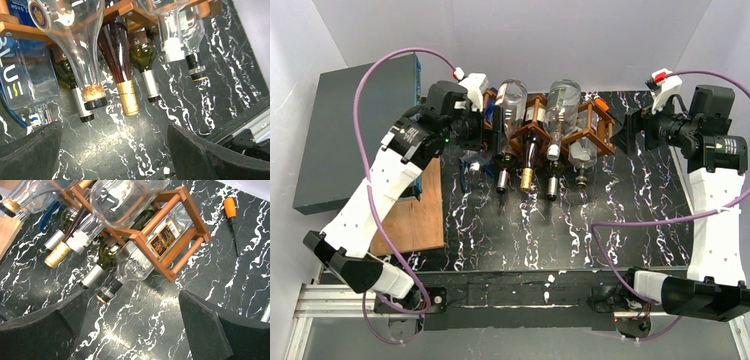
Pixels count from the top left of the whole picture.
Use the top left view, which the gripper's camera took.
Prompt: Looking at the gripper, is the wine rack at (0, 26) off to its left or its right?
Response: Left.

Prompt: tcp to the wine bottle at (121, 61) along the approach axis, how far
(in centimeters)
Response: Approx. 18.4 centimeters.

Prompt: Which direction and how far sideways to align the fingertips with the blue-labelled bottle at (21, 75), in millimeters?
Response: Left by 128 millimeters.

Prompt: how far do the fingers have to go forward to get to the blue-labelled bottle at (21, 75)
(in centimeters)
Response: Approx. 11.4 centimeters.

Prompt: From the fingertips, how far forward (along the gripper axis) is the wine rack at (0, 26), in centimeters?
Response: Approx. 11.2 centimeters.

